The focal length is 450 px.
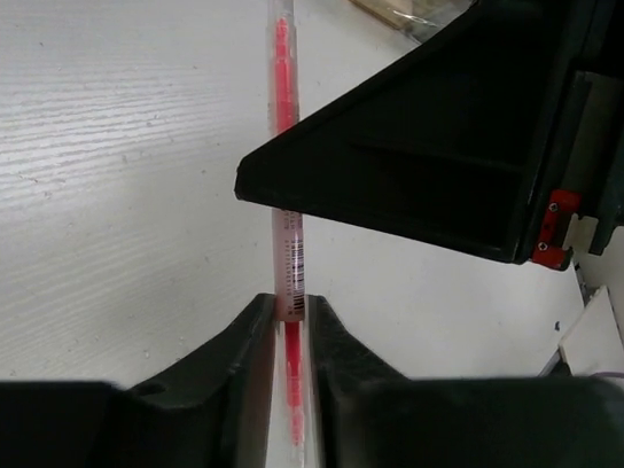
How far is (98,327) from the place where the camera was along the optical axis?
0.212m

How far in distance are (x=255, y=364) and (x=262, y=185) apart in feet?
0.195

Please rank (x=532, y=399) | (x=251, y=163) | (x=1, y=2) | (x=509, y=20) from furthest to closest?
(x=1, y=2) > (x=251, y=163) > (x=509, y=20) > (x=532, y=399)

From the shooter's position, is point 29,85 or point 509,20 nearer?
point 509,20

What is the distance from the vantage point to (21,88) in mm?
207

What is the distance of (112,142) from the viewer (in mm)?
231

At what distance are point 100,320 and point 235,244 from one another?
0.087 meters

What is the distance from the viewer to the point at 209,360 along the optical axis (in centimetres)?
8.8

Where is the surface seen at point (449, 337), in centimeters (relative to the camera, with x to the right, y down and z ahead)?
(12.2, 9.2, 39.6)

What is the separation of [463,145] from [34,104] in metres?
0.195

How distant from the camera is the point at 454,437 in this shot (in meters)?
0.031

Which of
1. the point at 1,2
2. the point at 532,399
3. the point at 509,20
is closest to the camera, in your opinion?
the point at 532,399

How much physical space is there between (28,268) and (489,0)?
0.204 meters

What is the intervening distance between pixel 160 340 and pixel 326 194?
144 millimetres

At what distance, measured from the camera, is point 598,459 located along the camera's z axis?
3.0cm

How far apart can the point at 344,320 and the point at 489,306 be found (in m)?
0.202

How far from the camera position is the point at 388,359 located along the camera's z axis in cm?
34.0

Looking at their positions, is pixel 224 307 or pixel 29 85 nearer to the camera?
pixel 29 85

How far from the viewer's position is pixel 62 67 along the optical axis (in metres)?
0.221

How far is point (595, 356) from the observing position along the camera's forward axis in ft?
1.956

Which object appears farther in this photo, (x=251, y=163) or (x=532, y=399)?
(x=251, y=163)

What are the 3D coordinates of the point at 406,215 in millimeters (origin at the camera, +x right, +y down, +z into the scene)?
(27, -5, 130)

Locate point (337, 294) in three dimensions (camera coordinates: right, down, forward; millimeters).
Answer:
(18, 43, 316)
